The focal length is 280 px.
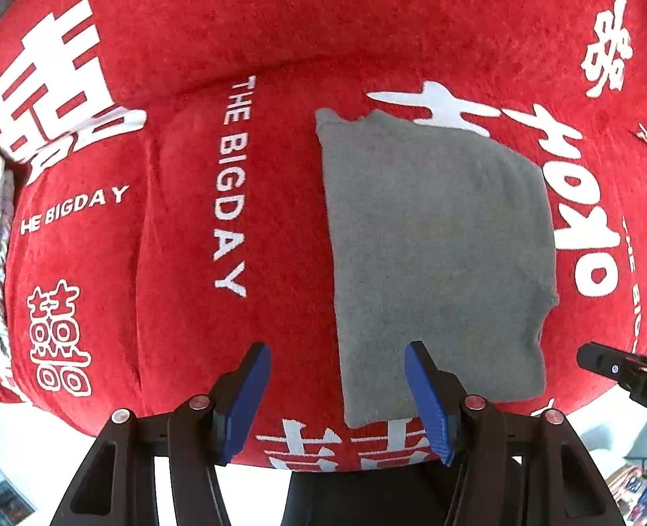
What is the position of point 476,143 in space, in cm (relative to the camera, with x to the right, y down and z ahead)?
(14.8, -11.8, 23.1)

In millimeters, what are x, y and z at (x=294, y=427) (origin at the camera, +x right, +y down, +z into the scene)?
(-30, 160, 243)

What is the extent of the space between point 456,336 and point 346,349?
0.288 ft

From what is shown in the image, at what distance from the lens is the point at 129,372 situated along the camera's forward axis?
10.51 inches

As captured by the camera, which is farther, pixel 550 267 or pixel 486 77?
pixel 486 77

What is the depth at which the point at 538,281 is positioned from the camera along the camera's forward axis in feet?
0.657

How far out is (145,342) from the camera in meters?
0.267

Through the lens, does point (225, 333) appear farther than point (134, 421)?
Yes

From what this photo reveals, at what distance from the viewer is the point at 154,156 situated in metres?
0.314

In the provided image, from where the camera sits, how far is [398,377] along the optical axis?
0.201 metres

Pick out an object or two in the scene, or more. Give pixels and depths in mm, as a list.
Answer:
- small grey fleece garment [435, 254]: 207 mm

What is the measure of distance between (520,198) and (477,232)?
0.227ft

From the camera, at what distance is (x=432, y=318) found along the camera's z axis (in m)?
0.201

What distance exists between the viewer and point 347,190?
22.3cm

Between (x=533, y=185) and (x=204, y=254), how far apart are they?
33.9 cm

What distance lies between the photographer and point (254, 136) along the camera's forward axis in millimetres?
289

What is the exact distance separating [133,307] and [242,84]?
12.38 inches
